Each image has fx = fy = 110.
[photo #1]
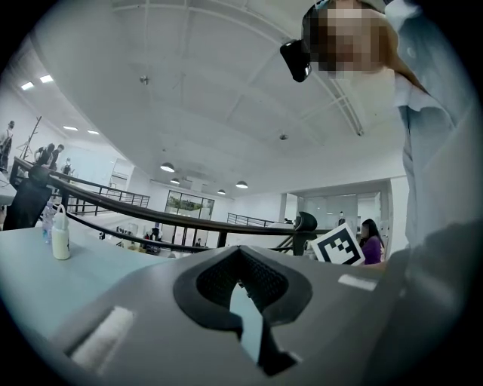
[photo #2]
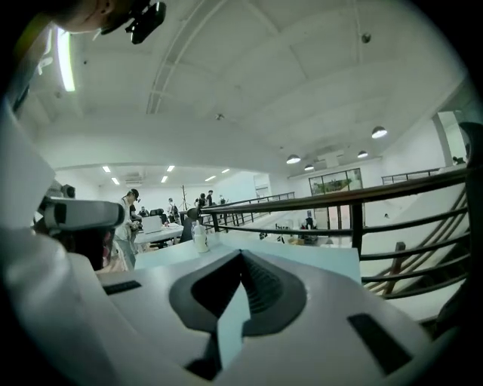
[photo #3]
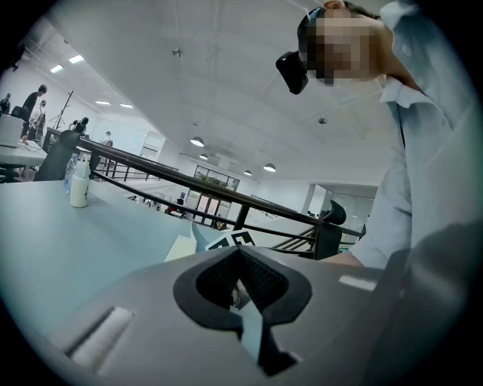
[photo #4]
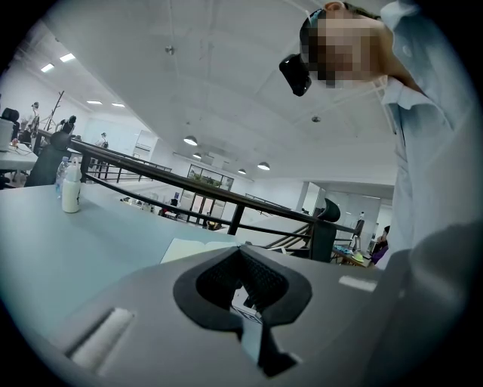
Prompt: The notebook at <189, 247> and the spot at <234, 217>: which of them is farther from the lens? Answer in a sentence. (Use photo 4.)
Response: The spot at <234, 217> is further away.

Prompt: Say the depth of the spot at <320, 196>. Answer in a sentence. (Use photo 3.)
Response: It's roughly 4.20 metres from the lens.

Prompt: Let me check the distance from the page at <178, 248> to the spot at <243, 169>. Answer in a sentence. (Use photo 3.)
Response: I get 5.95 metres.

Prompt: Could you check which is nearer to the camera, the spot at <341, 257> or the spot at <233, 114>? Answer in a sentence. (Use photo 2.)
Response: Pretty sure it's the spot at <341, 257>.

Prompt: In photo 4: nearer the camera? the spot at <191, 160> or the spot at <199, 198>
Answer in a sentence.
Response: The closer one is the spot at <191, 160>.

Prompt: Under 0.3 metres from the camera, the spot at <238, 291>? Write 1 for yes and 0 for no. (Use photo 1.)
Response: 0

